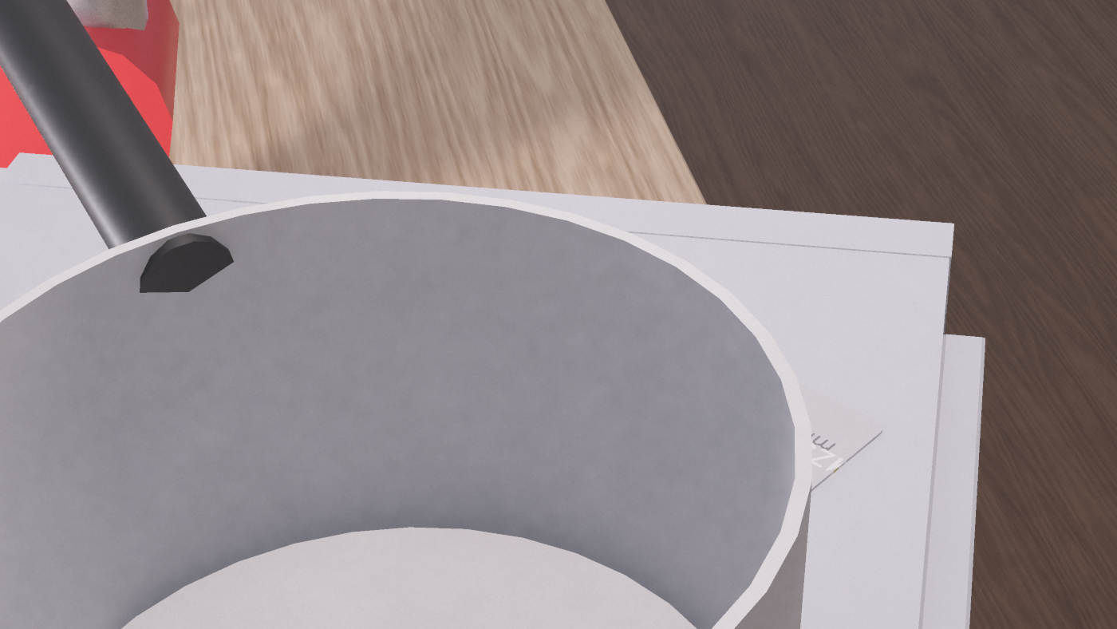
<question>Distance from the point at x=395, y=175 to the point at x=957, y=142 (cm)?</question>
<answer>139 cm</answer>
<question>Distance from the point at x=1003, y=269 to the point at x=340, y=571 (cm)?</question>
<answer>191 cm</answer>
<question>Distance from the point at x=337, y=429 to the point at x=159, y=116 (cm)?</question>
<answer>62 cm</answer>
<question>What's the camera's distance to the point at x=395, y=175 (cm)?</question>
<answer>128 cm</answer>
<question>Which is closer: the point at x=417, y=14, the point at x=340, y=571?</question>
<answer>The point at x=340, y=571</answer>
<question>Find the depth of the point at x=957, y=142. Give it in cm.</question>
<answer>253 cm</answer>
<question>The point at x=1003, y=269 — depth (cm)?</question>
<answer>230 cm</answer>
<question>Say the depth of the point at x=159, y=116. Give it in cm.</question>
<answer>105 cm</answer>
